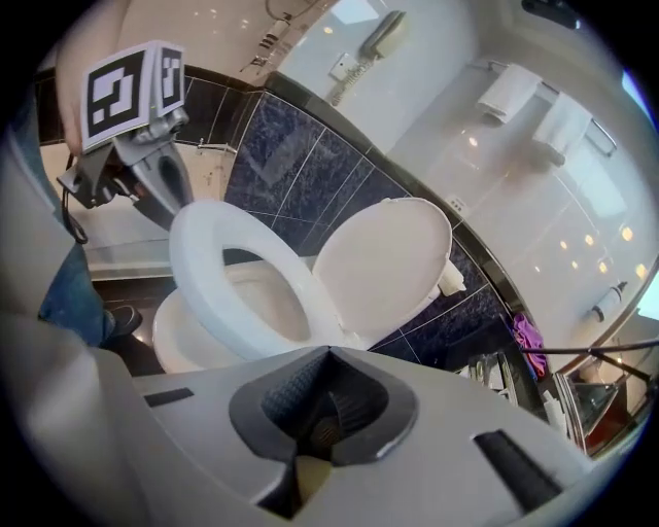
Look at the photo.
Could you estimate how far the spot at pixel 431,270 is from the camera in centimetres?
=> That's 36.6 cm.
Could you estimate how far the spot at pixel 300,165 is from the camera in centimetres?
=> That's 51.0 cm.
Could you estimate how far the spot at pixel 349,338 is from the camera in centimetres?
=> That's 49.5 cm.
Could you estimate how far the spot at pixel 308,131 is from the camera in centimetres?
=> That's 41.4 cm.
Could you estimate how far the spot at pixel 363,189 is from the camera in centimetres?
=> That's 73.0 cm.
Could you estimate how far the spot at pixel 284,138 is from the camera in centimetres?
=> That's 40.3 cm.
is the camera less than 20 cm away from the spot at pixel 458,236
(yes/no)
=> no
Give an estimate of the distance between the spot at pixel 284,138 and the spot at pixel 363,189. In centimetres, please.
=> Best guess: 45.5 cm.
